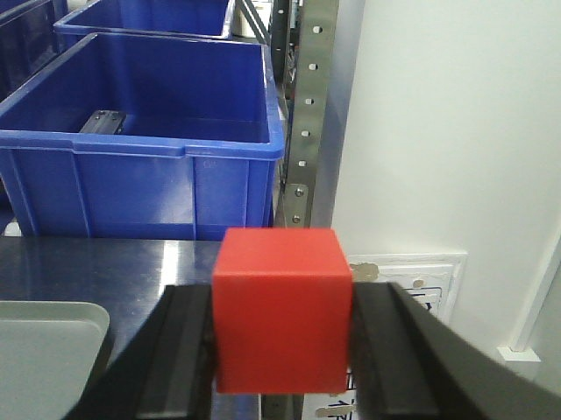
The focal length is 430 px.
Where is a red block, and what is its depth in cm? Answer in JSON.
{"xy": [283, 283], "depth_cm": 10.3}
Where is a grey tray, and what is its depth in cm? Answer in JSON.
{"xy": [51, 340], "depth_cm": 38.9}
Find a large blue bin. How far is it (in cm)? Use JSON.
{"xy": [28, 38], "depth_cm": 103.3}
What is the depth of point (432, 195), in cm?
82.3
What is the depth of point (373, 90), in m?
0.729
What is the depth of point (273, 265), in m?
0.107
